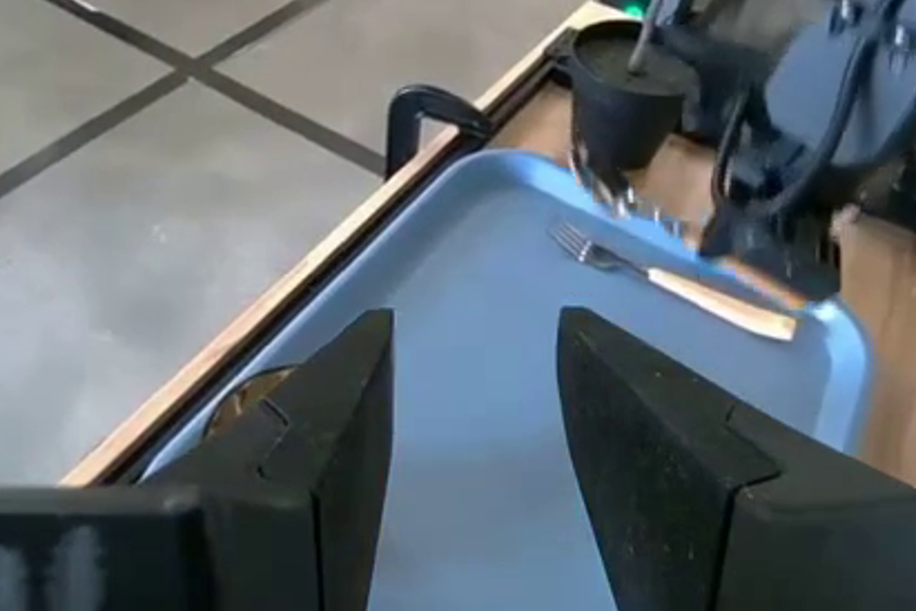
Query: Whether the tray located at (x=486, y=536) is to the gripper's right. Answer in JSON.
Result: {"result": true}
Query: If we only count the gripper's forward direction, how far is the tray located at (x=486, y=536) from the fingertips? Give it in cm. Round it. Answer in JSON.
Result: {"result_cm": 24}
